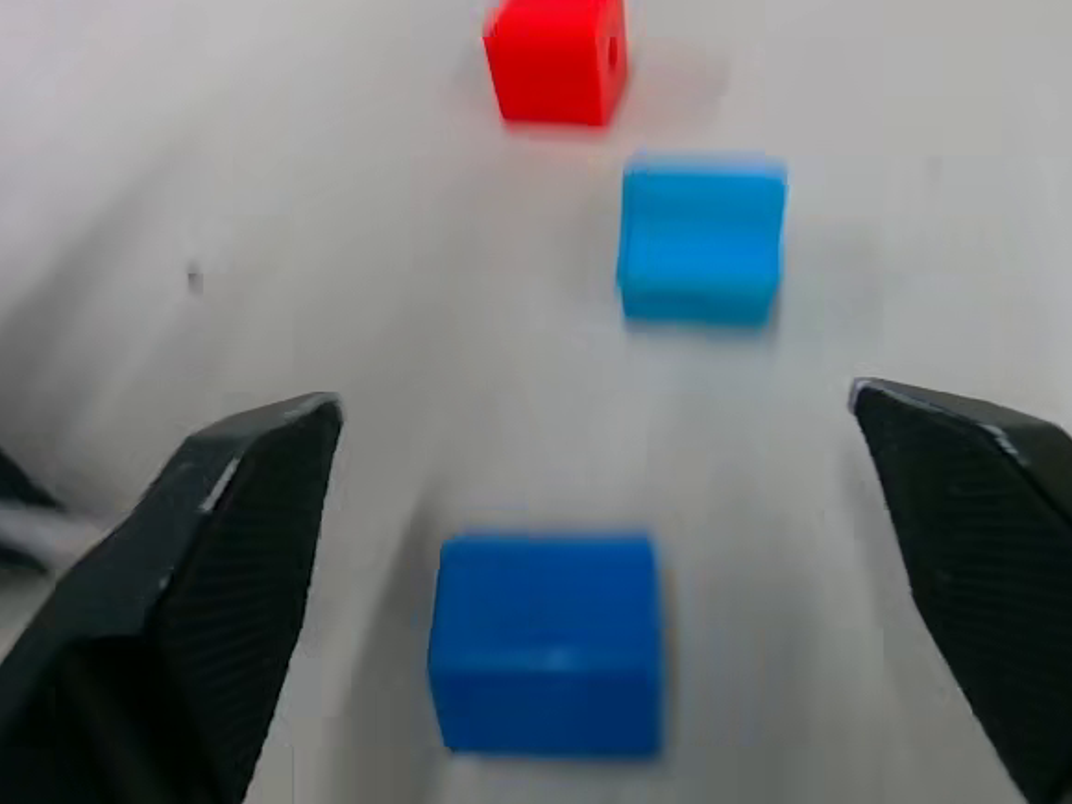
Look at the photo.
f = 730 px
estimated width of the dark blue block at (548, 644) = 3 centimetres
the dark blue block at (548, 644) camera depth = 9 centimetres
